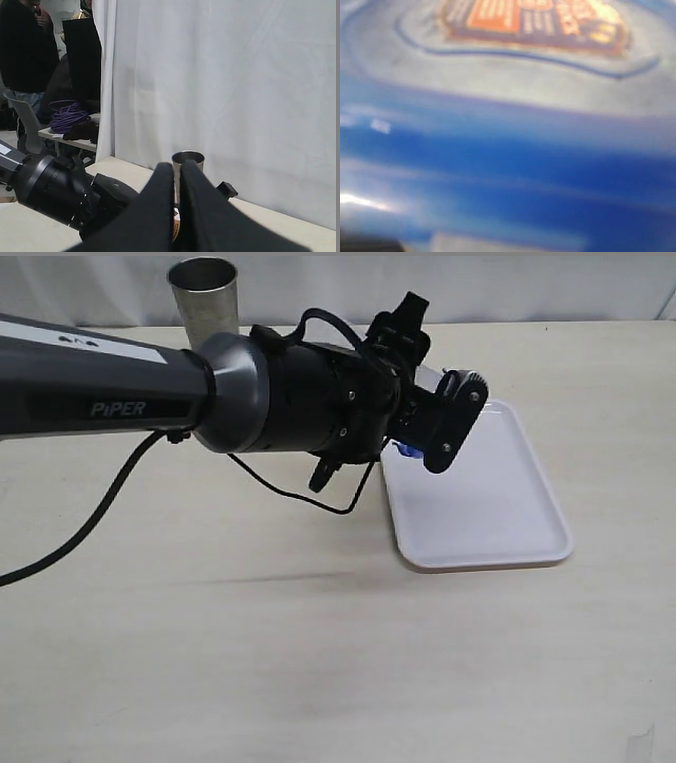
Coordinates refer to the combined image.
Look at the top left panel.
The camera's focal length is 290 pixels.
Query: Is it the surface at (205, 124) or the surface at (67, 65) that's farther from the camera?
Result: the surface at (67, 65)
Query: Has the white curtain near (241, 74) got more than 2 m of space between it and the camera?
Result: no
Query: Say the depth of the surface at (116, 29). I need it in metres.
Result: 0.93 m
Query: The surface at (200, 57) — depth (metres)?
Result: 0.79 m
Query: closer to camera: the surface at (106, 235) or the surface at (225, 116)?
Result: the surface at (106, 235)
Query: Camera-to-surface at (249, 234) range (metres)?
Result: 0.06 m
Query: distance between the surface at (225, 116) and the white curtain near (241, 74) (metres)?
Result: 0.12 m
